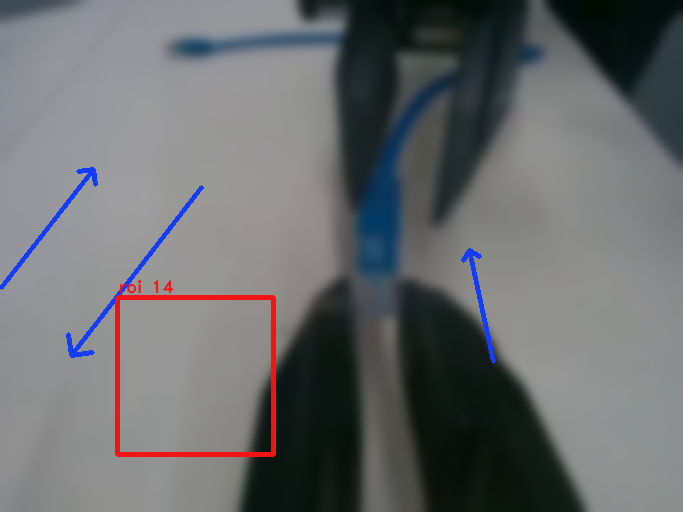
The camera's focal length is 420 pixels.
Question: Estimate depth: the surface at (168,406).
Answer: Roughly 14.5 cm

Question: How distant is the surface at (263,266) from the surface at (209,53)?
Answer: Roughly 22.2 cm

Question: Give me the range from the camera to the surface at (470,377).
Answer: Roughly 6.5 cm

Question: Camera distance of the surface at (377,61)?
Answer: Roughly 12.2 cm

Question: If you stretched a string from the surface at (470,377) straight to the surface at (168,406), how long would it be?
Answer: Roughly 11.8 cm

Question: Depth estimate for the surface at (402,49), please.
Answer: Roughly 13.5 cm

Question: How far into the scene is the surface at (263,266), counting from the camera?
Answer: Roughly 17.7 cm

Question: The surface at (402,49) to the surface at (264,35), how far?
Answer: Roughly 22.6 cm

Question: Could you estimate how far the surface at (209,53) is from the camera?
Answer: Roughly 31.7 cm

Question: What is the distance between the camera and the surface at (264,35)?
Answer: Roughly 32.0 cm

